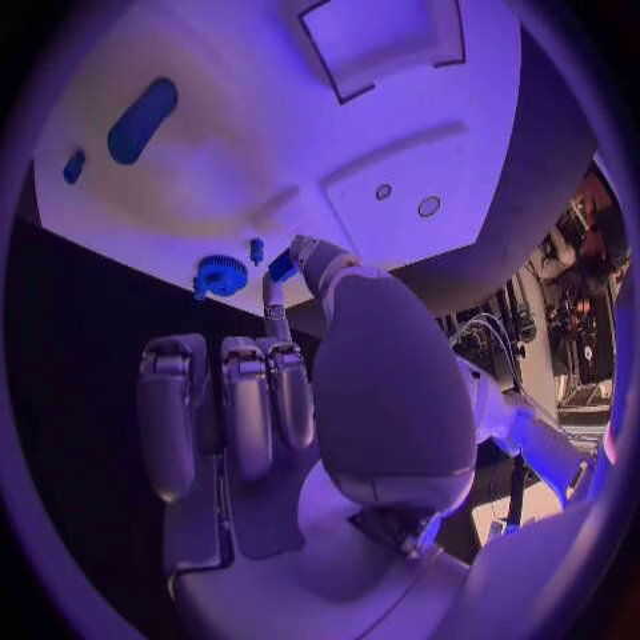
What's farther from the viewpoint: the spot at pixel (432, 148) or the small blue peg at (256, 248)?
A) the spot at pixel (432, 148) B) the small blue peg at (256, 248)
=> B
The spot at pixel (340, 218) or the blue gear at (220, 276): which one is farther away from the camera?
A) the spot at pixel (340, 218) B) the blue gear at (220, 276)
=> B
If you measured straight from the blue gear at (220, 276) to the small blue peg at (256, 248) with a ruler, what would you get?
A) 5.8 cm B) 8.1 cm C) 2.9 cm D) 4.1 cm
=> A
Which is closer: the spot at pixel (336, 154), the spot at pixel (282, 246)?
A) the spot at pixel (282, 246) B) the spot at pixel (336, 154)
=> B
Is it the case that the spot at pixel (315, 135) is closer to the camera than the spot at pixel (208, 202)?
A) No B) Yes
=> B
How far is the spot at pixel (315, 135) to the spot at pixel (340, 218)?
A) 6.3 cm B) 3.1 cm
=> A
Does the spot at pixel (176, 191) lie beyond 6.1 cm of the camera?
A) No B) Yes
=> B
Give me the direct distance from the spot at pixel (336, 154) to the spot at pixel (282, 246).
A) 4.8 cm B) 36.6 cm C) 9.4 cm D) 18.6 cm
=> C
